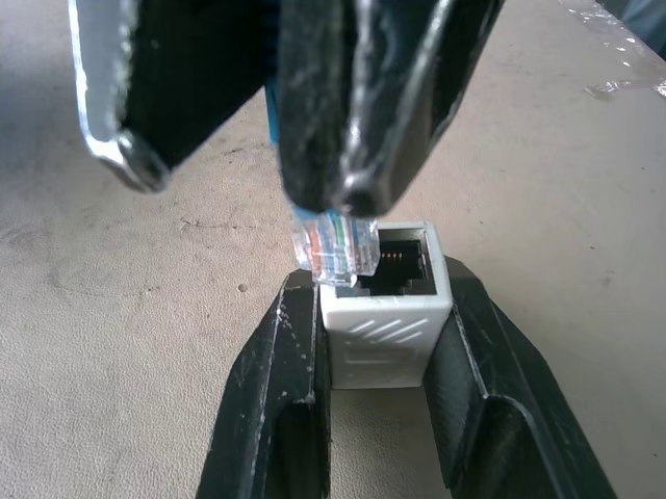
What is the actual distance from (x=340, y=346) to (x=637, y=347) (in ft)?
0.250

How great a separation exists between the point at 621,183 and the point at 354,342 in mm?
118

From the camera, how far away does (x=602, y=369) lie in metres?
0.095

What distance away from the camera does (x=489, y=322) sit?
6.7 cm

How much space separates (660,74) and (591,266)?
0.135 metres

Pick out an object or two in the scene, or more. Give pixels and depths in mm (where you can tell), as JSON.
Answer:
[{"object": "small clear plug", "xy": [336, 247]}, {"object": "white coupler", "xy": [384, 307], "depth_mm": 67}]

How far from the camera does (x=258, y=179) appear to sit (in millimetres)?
128

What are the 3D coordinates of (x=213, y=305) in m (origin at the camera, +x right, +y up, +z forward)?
(-0.029, -0.013, 0.099)

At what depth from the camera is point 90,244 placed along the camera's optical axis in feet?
0.358

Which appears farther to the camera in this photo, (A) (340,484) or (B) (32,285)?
(B) (32,285)

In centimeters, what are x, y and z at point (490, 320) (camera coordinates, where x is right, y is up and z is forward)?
(2.6, -1.1, 6.7)

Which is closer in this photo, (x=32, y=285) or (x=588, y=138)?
(x=32, y=285)

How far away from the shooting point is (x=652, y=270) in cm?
11.4

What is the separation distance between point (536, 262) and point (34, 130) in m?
0.164

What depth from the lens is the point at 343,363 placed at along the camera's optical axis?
8.4cm

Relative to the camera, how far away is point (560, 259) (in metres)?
0.115

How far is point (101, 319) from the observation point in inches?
3.80
